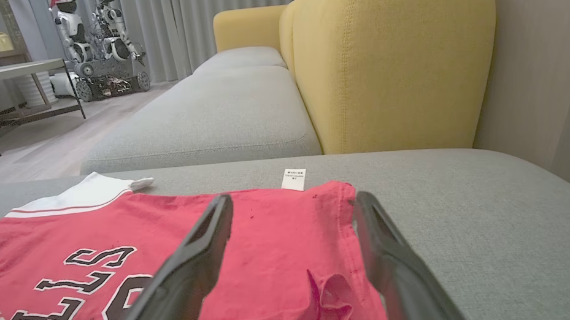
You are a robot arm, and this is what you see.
Judging from the image, how far is the surface at (x=7, y=5) from the yellow backrest seen at (x=394, y=49) (cm)? Digits only.
378.8
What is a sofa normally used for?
A sofa is normally used for sitting or lounging on.
Is it the case that the surface at (x=135, y=92) is closer to the camera than the red cloth seen at (x=277, y=252)? True or false?
False
What's the camera depth reading for the surface at (x=520, y=137) (cm)? Digits only.
54.1
How far does the camera sit from the yellow backrest seen at (x=394, y=49) (cm)? Digits only.
54.7
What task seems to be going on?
The gripper seems to be handling or about to pick up a red jersey lying on the sofa.
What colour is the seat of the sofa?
The seat of the sofa is grey.
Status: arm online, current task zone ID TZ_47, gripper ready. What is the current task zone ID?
The current task zone ID is TZ_47.
